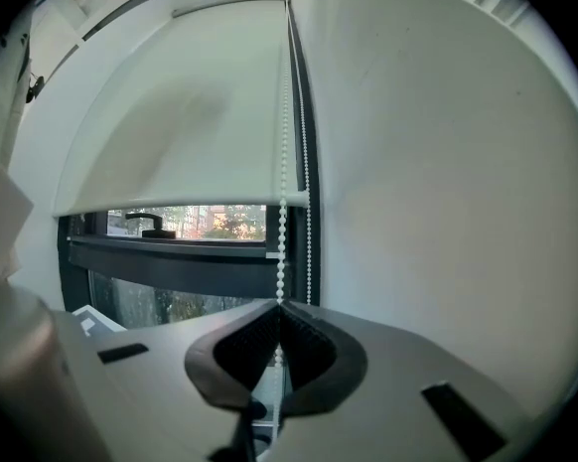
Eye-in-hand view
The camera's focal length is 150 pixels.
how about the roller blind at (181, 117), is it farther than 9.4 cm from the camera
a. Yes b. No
a

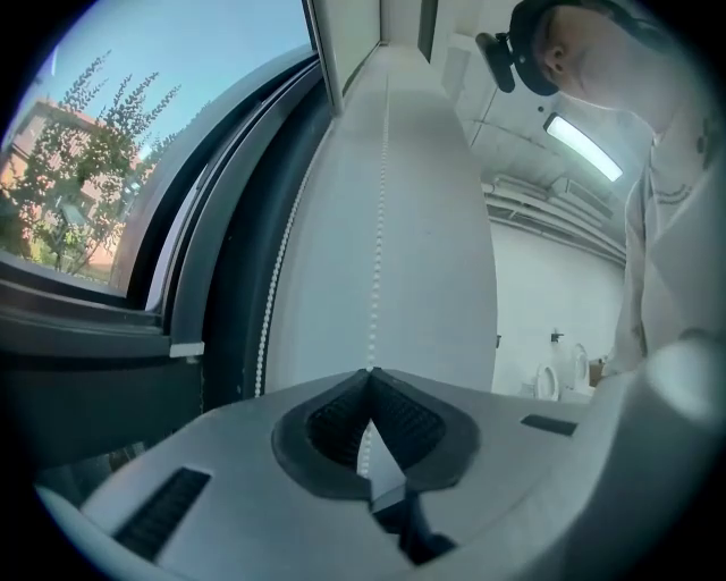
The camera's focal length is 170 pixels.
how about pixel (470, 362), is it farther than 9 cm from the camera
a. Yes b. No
a

